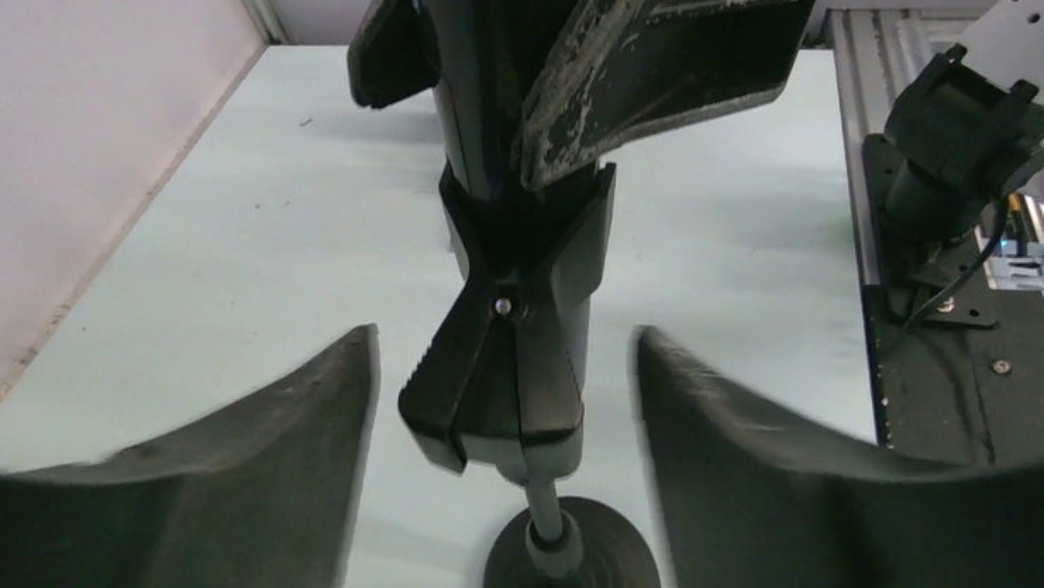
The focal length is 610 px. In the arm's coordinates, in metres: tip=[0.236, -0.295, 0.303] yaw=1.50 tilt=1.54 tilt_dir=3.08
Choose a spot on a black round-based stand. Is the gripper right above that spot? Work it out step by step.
Black round-based stand: at (629, 566)
Spot straight below the gripper: (505, 340)
Offset right in the image ≈ 0.025 m
Offset up in the image ≈ 0.007 m (measured in the arm's xy plane; from this camera angle, the point appears below the landing spot)
Image right, in the arm's axes = (cos(yaw), sin(yaw)) = (cos(1.50), sin(1.50)) = (0.071, 0.997)
Image up, in the arm's axes = (-sin(yaw), cos(yaw)) = (-0.997, 0.071)
Move = offset right × image right + offset up × image up = 0.025 × (0.071, 0.997) + 0.007 × (-0.997, 0.071) = (-0.005, 0.025) m
Goal = tip + move = (0.236, -0.295) + (-0.005, 0.025) = (0.231, -0.270) m
Distance to move = √((-0.005)² + 0.025²) = 0.025 m
Lined up (within 0.02 m)? 0.025 ≥ 0.02, so no
